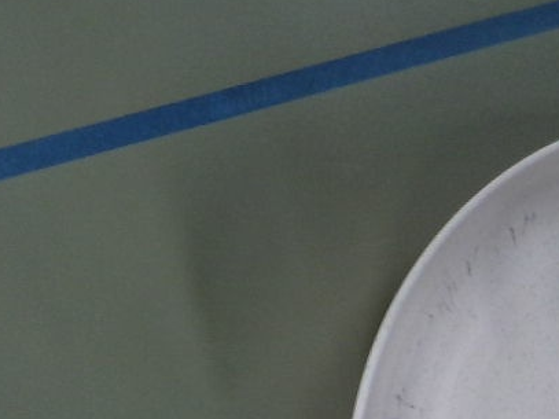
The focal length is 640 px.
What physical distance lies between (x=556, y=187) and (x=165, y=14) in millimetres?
140

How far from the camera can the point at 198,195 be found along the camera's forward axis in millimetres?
209

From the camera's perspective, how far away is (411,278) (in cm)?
18.6

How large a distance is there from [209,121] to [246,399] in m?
0.092

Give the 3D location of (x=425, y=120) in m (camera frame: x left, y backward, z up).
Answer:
(-0.050, -0.225, 0.031)

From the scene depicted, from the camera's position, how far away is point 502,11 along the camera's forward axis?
0.234 metres

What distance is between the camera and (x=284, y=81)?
8.57 inches

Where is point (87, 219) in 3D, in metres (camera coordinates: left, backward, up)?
(0.062, -0.203, -0.003)

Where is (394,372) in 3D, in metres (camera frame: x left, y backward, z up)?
(-0.036, -0.198, -0.051)

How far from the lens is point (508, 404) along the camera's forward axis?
214mm

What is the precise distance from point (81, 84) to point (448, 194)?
0.423 feet

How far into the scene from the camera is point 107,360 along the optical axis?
20.0cm

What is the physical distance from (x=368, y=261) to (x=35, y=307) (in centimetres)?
11.0

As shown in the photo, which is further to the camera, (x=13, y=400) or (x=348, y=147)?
(x=348, y=147)

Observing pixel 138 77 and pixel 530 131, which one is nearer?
pixel 138 77

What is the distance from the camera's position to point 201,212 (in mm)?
209

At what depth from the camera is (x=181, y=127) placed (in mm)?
210

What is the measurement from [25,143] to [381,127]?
11.8cm

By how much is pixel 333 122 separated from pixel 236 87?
3.5cm

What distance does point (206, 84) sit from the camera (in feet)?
0.700
